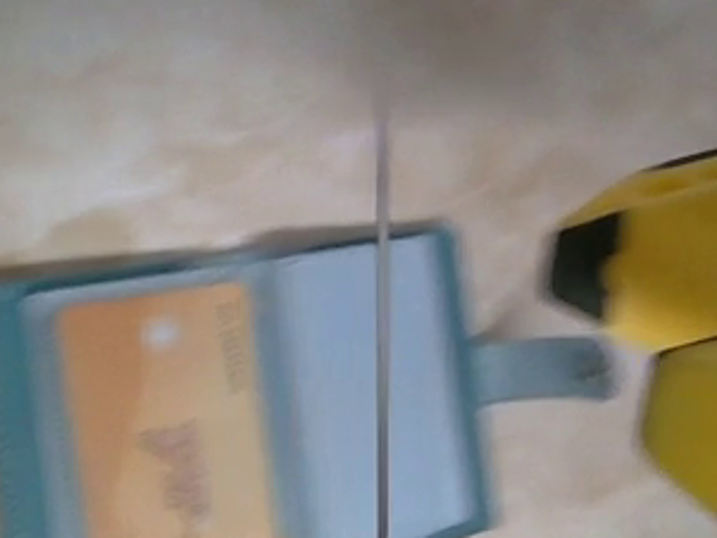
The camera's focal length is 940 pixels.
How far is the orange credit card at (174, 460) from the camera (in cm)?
26.0
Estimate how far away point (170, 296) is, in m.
0.250
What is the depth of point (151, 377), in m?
0.245
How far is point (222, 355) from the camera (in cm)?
25.9
